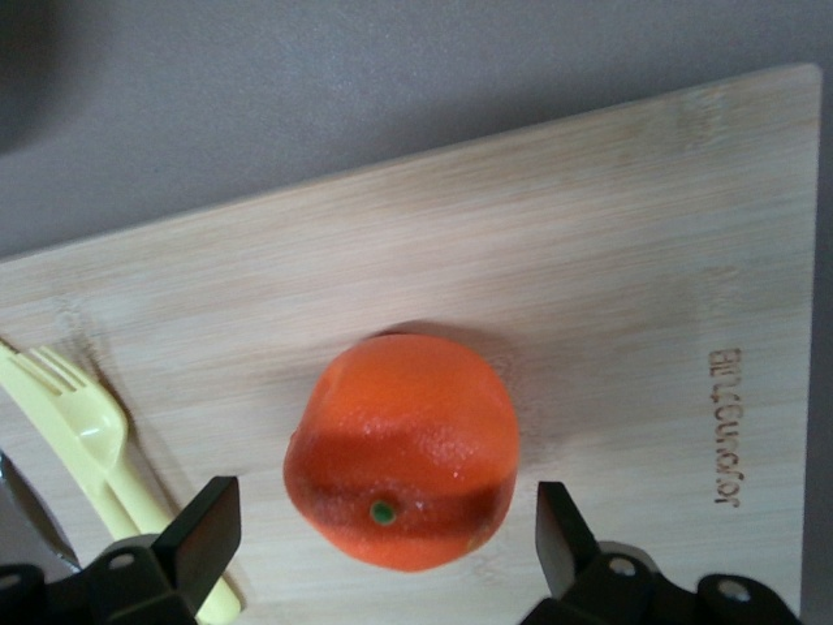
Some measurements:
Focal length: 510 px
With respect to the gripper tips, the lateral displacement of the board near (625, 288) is 7.9 cm right.
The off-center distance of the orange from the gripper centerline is 0.5 cm right.
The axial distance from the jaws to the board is 1.0 cm.
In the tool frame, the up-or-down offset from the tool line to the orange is 2.9 cm up.
